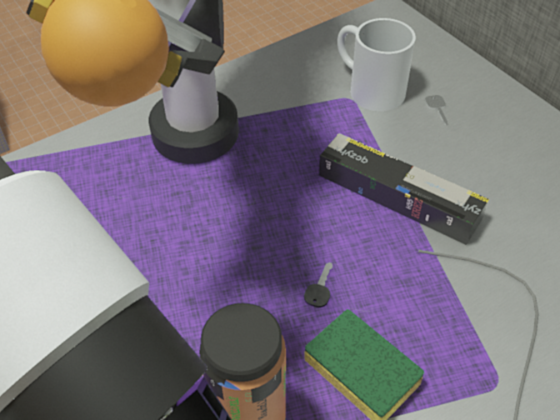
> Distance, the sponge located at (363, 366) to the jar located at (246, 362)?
0.173 meters
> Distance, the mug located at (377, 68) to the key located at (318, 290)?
0.296 meters
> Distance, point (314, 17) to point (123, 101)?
2.049 meters
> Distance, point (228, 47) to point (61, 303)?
2.101 meters
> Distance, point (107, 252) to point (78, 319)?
0.029 meters
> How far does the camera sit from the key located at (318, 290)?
0.702 meters
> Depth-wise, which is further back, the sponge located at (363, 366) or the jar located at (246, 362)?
the sponge
